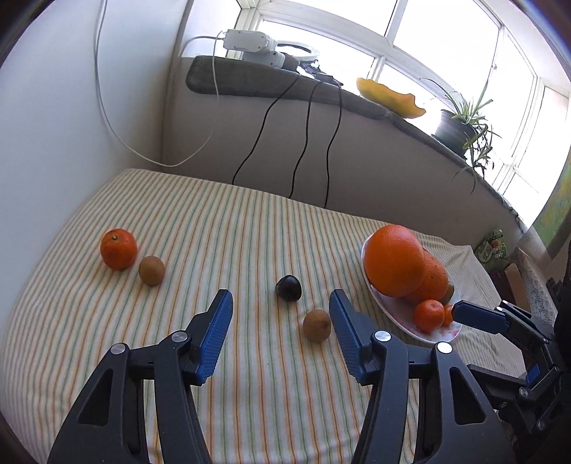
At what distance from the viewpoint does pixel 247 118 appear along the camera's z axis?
381 millimetres

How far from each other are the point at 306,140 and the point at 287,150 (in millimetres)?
44

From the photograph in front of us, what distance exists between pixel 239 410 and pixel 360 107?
50.4 cm

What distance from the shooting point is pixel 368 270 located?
198mm

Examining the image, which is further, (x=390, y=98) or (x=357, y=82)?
(x=357, y=82)

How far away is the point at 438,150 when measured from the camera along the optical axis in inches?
16.71

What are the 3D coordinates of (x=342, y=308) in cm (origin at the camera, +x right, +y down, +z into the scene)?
(2.8, 3.3, 9.5)

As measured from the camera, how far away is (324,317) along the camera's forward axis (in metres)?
0.17

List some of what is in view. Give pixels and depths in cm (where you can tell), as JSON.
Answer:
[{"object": "kiwi", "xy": [316, 325], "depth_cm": 16.9}, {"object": "striped cloth", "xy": [250, 232], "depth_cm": 25.7}, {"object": "potted plant", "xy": [460, 125]}, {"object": "floral plate", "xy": [400, 314]}, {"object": "dark plum", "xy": [288, 287], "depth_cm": 19.2}, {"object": "mandarin", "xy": [118, 249], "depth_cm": 15.6}]

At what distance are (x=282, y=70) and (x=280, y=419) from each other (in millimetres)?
502

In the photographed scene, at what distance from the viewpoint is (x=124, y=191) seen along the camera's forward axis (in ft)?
0.80

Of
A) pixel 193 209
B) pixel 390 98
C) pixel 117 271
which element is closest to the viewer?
pixel 117 271

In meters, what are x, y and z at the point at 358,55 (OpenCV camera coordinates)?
(0.417, -0.975, 0.821)

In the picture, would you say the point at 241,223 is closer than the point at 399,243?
No

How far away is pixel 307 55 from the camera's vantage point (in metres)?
0.57

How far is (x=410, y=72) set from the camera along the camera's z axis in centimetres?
81.2

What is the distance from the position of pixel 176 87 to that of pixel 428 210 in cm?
72.4

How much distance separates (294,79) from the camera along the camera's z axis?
1.112 ft
